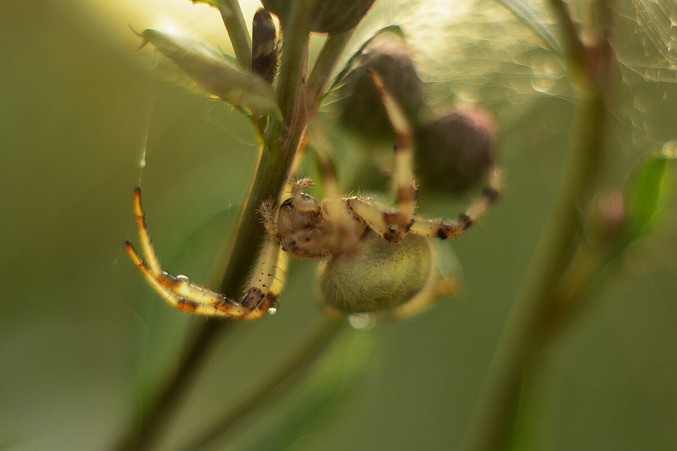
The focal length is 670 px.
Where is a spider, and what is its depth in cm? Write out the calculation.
Location: (334, 239)
Edge pixels: (155, 288), (497, 196)
Size in the image = √((497 − 155)² + (288 − 196)²) = 354 px
True size ≈ 3.3 cm
Depth = focal length × true size ÷ size in the image = 670 × 3.3 ÷ 354 = 6.2 cm
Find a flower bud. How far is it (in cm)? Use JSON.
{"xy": [366, 92], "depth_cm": 6.1}
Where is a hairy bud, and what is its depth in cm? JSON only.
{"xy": [454, 149], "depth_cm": 6.5}
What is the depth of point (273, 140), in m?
0.043
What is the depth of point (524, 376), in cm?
6.5
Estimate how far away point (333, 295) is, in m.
0.064
